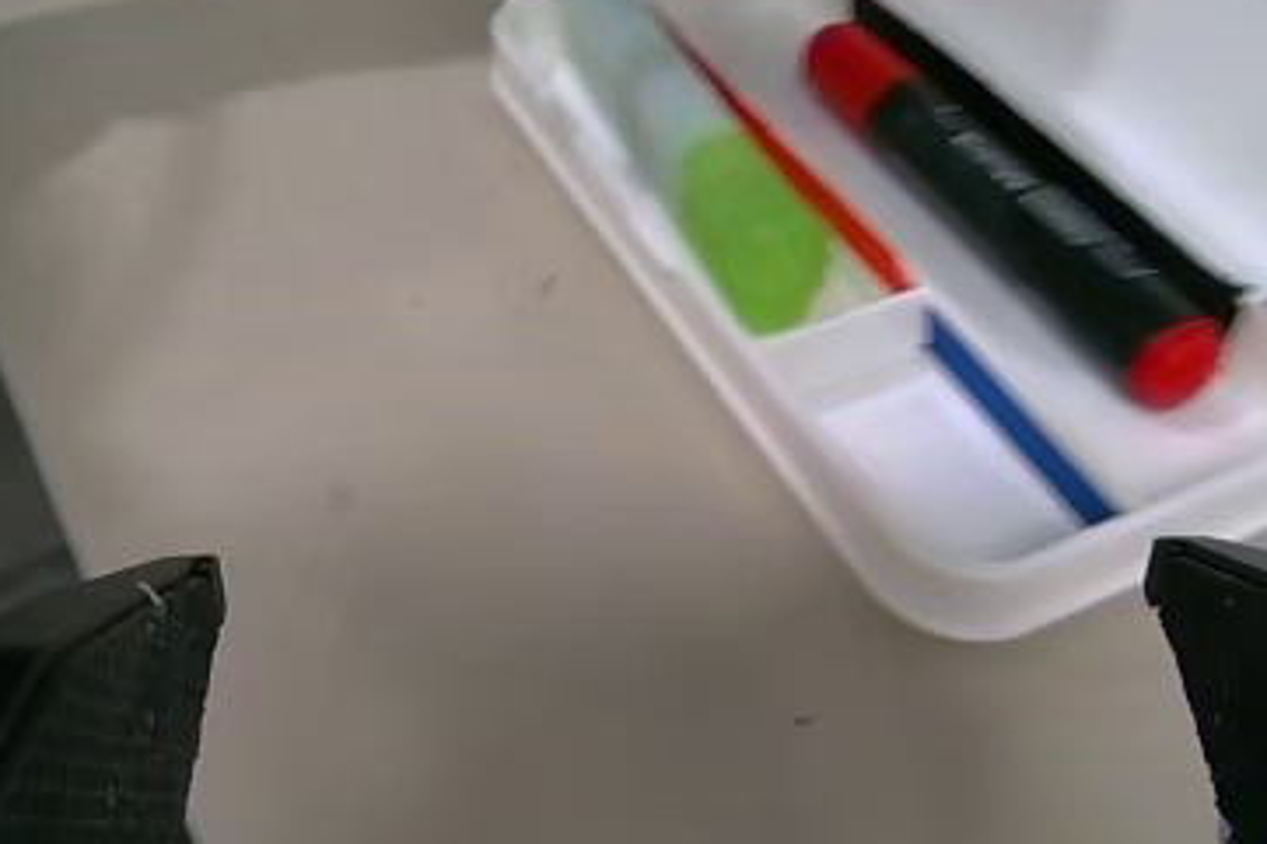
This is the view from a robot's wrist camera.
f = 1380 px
[request] The green marker @ (750,229) and the red marker @ (1125,309): distance? Round it.
[reply] 7 cm
